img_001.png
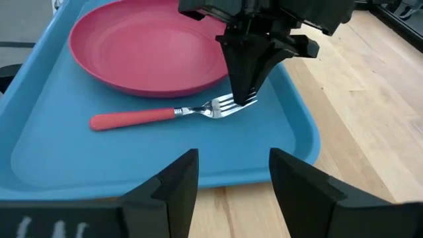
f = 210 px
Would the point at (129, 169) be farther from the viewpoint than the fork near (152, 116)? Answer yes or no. No.
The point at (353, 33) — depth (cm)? I'd say 47.8 centimetres.
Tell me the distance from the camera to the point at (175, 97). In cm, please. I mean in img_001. Around 28.3 centimetres.
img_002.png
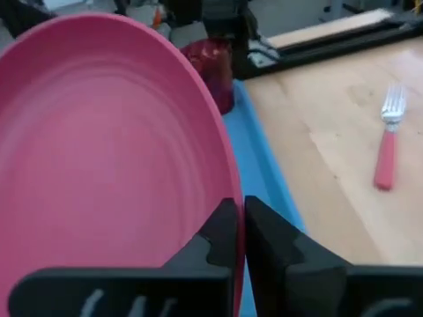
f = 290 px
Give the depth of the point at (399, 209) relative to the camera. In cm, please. 30.2 centimetres, roughly.
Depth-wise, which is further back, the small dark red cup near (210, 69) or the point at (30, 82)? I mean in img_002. It would be the small dark red cup near (210, 69).
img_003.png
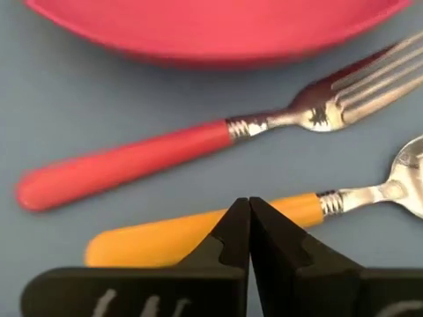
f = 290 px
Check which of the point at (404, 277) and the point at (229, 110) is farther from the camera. The point at (229, 110) is the farther one.
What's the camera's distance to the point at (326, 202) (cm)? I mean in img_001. The depth is 6.0 centimetres.
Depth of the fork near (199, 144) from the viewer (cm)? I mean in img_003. Roughly 12.6 centimetres.
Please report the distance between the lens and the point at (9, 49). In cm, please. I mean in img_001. Close to 159.5 centimetres.
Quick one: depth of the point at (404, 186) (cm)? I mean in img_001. It's roughly 24.3 centimetres from the lens.
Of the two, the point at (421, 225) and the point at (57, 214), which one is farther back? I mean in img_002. The farther one is the point at (421, 225).
